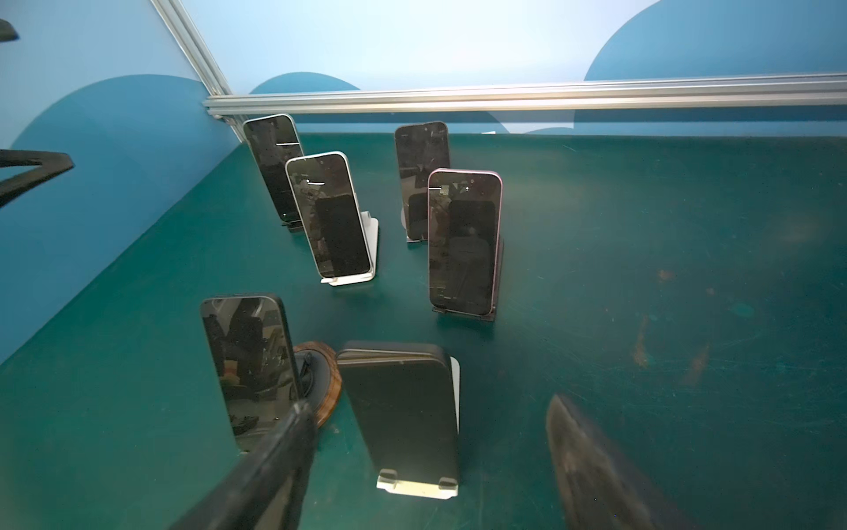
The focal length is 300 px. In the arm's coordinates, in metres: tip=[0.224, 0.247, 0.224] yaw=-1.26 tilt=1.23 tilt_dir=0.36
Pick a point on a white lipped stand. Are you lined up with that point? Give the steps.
White lipped stand: pixel (417, 487)
Spot straight below the gripper: (464, 493)
Gap right in the image ~ -0.039 m
Gap up in the image ~ 0.005 m
Image right, in the arm's axes = (cos(yaw), sin(yaw)) = (cos(-1.26), sin(-1.26)) = (0.306, -0.952)
Image up, in the arm's axes = (-sin(yaw), cos(yaw)) = (0.952, 0.306)
Move = gap right * image right + gap up * image up = -0.039 * (0.306, -0.952) + 0.005 * (0.952, 0.306) = (-0.007, 0.039) m
Goal = tip + move = (0.224, 0.247) + (-0.007, 0.039) = (0.217, 0.286) m
Distance to move = sqrt((-0.007)**2 + 0.039**2) = 0.040 m
Lined up (within 0.02 m)? 0.040 >= 0.02, so no
